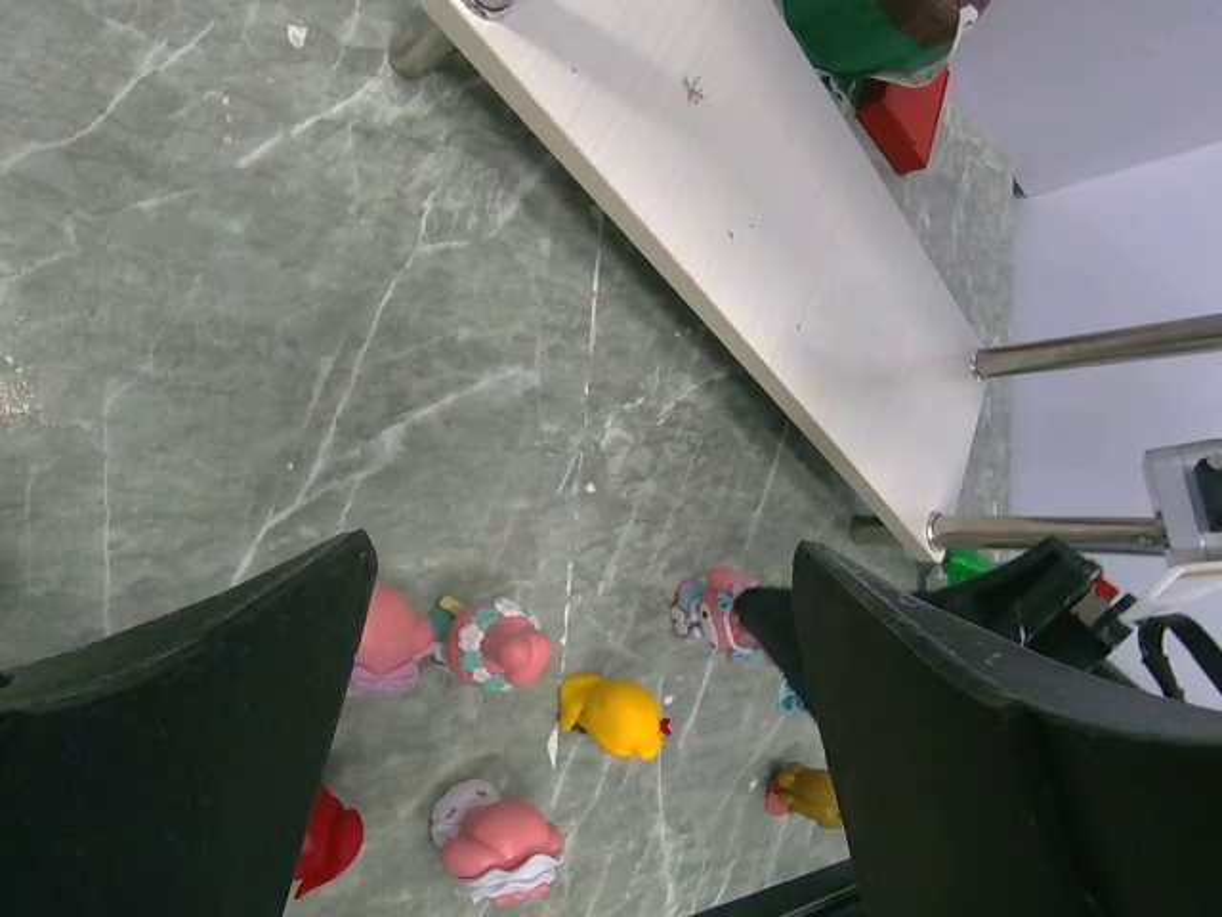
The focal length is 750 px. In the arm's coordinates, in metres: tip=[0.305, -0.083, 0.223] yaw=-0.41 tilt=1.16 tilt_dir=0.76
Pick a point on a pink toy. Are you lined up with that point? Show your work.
Pink toy: at (499, 841)
Going straight down, the gripper lands at: (254, 548)
Error right in the picture: about 0.095 m
Error up in the picture: about -0.125 m
Picture right, in the arm's axes = (cos(yaw), sin(yaw)) = (cos(-0.41), sin(-0.41)) = (0.917, -0.399)
Picture up, in the arm's axes = (-sin(yaw), cos(yaw)) = (0.399, 0.917)
Move = error right * picture right + error up * picture up = 0.095 * (0.917, -0.399) + (-0.125) * (0.399, 0.917) = (0.037, -0.153) m
New position = tip + move = (0.305, -0.083) + (0.037, -0.153) = (0.342, -0.236) m
Length of the move = sqrt(0.037^2 + (-0.153)^2) = 0.157 m
Lined up (within 0.02 m)? 0.157 >= 0.02, so no
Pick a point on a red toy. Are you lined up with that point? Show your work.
Red toy: at (337, 830)
Going straight down, the gripper lands at: (254, 548)
Error right in the picture: about 0.023 m
Error up in the picture: about -0.105 m
Picture right, in the arm's axes = (cos(yaw), sin(yaw)) = (cos(-0.41), sin(-0.41)) = (0.917, -0.399)
Picture up, in the arm's axes = (-sin(yaw), cos(yaw)) = (0.399, 0.917)
Move = error right * picture right + error up * picture up = 0.023 * (0.917, -0.399) + (-0.105) * (0.399, 0.917) = (-0.021, -0.105) m
New position = tip + move = (0.305, -0.083) + (-0.021, -0.105) = (0.284, -0.188) m
Length of the move = sqrt((-0.021)^2 + (-0.105)^2) = 0.107 m
Lined up (within 0.02 m)? 0.107 >= 0.02, so no
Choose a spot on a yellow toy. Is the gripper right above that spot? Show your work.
Yellow toy: at (617, 715)
Going straight down, the gripper lands at: (254, 548)
Error right in the picture: about 0.164 m
Error up in the picture: about -0.080 m
Picture right, in the arm's axes = (cos(yaw), sin(yaw)) = (cos(-0.41), sin(-0.41)) = (0.917, -0.399)
Picture up, in the arm's axes = (-sin(yaw), cos(yaw)) = (0.399, 0.917)
Move = error right * picture right + error up * picture up = 0.164 * (0.917, -0.399) + (-0.080) * (0.399, 0.917) = (0.118, -0.139) m
New position = tip + move = (0.305, -0.083) + (0.118, -0.139) = (0.423, -0.222) m
Length of the move = sqrt(0.118^2 + (-0.139)^2) = 0.182 m
Lined up (within 0.02 m)? 0.182 >= 0.02, so no
